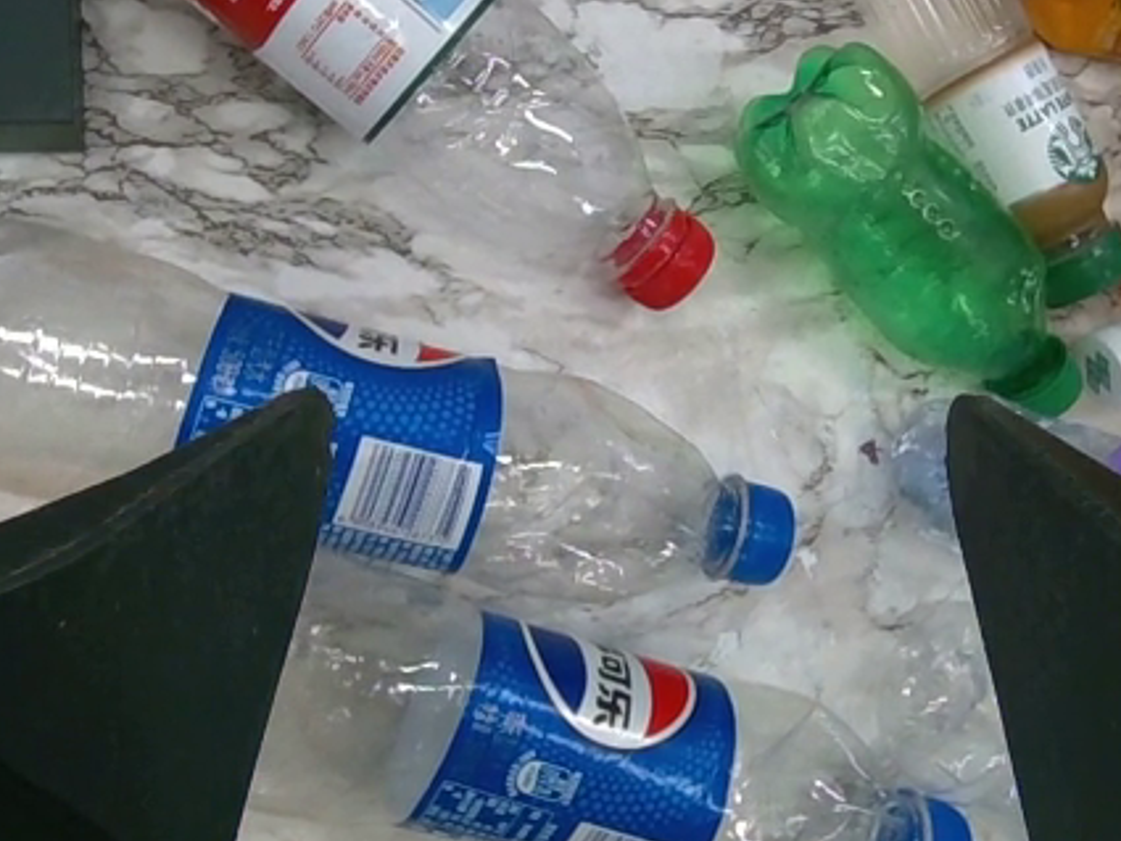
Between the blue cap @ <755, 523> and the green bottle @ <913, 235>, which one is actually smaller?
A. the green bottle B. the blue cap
B

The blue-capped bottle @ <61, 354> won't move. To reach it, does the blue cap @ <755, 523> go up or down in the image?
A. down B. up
B

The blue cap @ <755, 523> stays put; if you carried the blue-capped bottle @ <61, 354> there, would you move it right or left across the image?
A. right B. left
A

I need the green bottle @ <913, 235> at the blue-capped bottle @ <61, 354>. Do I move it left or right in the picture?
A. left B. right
A

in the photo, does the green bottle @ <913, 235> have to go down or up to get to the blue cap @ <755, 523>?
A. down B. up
A

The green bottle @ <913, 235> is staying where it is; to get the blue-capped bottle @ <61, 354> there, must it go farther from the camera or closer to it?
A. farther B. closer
A

